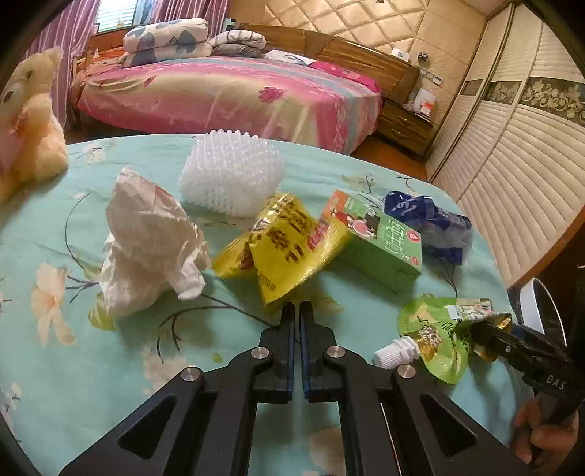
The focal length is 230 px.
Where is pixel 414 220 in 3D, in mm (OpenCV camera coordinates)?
(108, -27, 190)

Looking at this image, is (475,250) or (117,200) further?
(475,250)

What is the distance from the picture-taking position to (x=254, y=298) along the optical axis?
0.134m

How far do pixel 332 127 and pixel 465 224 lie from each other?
56.2cm

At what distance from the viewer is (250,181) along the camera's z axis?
0.484 feet

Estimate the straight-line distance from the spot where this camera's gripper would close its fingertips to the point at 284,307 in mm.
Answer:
16

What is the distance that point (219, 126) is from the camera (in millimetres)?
522

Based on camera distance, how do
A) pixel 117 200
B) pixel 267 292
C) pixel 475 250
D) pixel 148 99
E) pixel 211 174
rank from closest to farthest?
pixel 117 200 < pixel 267 292 < pixel 211 174 < pixel 475 250 < pixel 148 99

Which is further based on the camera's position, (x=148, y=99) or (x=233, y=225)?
(x=148, y=99)

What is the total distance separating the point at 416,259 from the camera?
0.498ft

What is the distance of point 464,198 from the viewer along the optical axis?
874 millimetres

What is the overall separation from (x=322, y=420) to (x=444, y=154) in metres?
1.869

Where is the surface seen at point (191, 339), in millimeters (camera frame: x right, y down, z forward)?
(-57, 48, 108)

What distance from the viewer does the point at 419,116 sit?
1.494 m

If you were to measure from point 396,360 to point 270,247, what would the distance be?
0.099 meters

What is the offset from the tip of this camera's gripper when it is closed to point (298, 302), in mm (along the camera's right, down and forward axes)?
(1, -2, 10)

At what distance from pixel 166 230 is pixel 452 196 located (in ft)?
4.443

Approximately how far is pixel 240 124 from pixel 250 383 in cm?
58.5

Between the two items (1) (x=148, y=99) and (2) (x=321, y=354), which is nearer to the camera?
(2) (x=321, y=354)

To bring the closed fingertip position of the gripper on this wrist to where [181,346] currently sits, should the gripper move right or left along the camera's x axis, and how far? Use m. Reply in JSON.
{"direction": "left", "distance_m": 0.061}

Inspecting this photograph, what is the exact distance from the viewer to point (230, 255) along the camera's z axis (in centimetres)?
12.6

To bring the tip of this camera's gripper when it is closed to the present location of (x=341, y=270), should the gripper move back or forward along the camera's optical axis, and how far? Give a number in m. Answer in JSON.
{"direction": "forward", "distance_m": 0.035}

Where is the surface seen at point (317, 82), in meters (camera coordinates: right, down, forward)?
(0.073, -0.610, 0.669)

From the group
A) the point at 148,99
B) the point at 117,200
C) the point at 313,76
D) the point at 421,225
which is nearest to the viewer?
the point at 117,200

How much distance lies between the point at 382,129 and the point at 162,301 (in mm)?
2071

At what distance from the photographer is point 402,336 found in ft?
0.427

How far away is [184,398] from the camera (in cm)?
5.4
